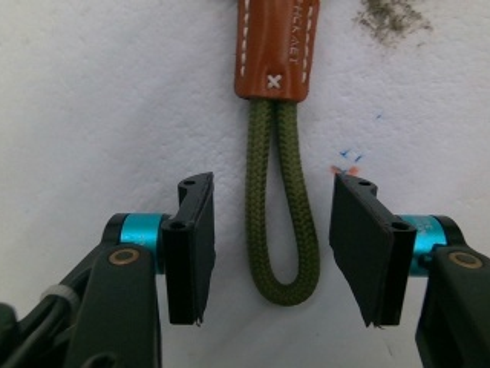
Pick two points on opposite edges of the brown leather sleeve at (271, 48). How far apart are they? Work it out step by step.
Physical size ≈ 2.2 cm
Opposite edges: (238, 46), (313, 51)
Apparent size = √((313 - 238)² + (51 - 46)²) = 75 px
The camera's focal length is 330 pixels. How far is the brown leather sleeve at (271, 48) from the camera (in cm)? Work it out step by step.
Depth = focal length × physical size / apparent size = 330 × 2.2 / 75 = 9.7 cm
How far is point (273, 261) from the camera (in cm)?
11.8
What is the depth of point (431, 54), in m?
0.107
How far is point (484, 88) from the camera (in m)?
0.108
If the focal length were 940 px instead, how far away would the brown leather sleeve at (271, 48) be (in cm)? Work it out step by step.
Depth = focal length × physical size / apparent size = 940 × 2.2 / 75 = 27.6 cm
